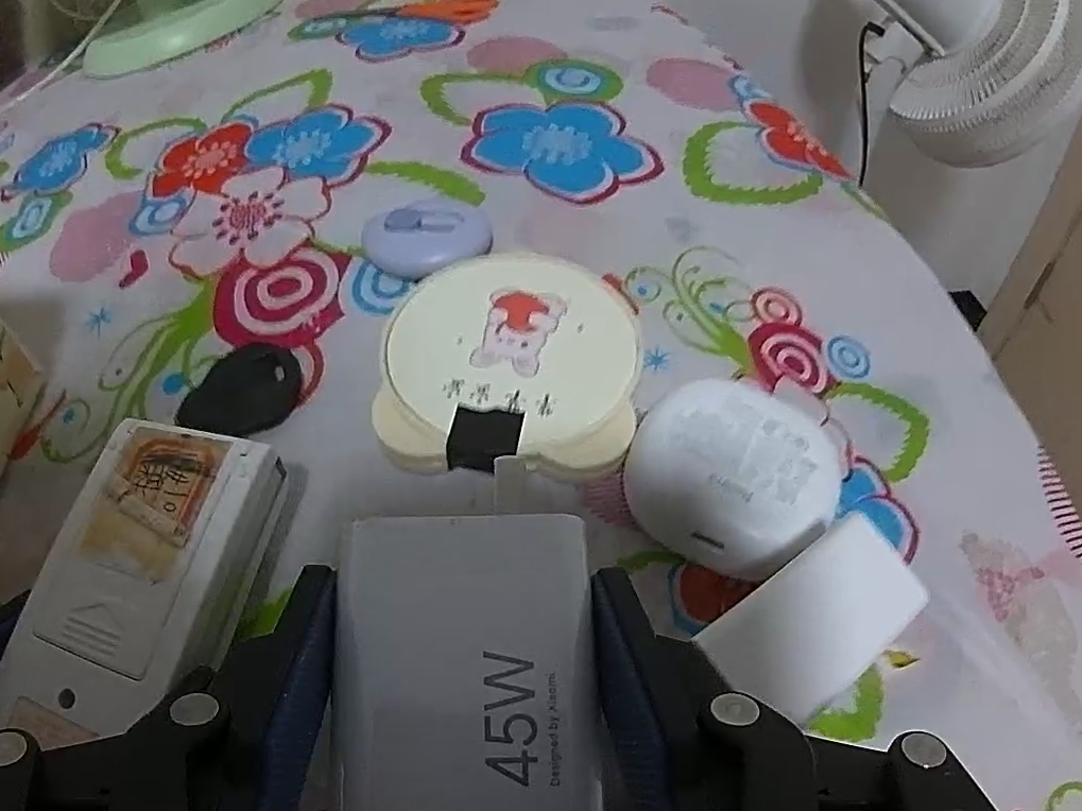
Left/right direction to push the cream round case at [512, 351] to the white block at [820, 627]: right.
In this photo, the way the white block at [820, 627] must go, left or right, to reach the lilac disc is left.
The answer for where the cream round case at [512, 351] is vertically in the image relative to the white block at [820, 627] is up.
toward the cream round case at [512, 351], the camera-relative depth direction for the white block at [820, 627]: farther
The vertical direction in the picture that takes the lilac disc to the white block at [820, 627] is down.
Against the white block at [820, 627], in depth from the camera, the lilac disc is farther.
